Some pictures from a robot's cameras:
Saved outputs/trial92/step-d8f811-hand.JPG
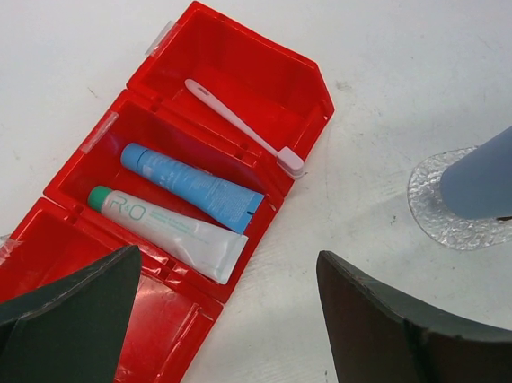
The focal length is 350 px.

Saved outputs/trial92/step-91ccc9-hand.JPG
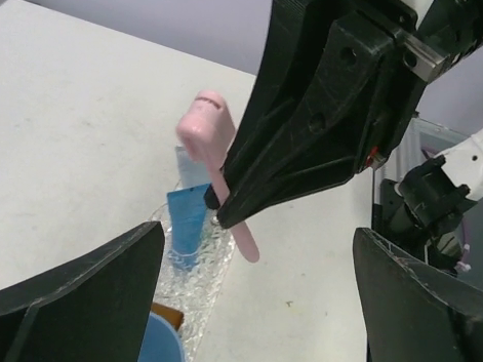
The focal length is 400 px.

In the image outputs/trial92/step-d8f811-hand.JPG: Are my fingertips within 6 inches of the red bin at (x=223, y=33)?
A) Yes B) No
B

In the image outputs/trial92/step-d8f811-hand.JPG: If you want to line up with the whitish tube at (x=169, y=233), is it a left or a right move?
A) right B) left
B

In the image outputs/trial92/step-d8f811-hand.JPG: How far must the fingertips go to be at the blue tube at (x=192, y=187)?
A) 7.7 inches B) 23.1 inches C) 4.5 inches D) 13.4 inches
A

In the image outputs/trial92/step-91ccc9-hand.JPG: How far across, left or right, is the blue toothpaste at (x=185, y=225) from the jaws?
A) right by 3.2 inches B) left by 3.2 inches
B

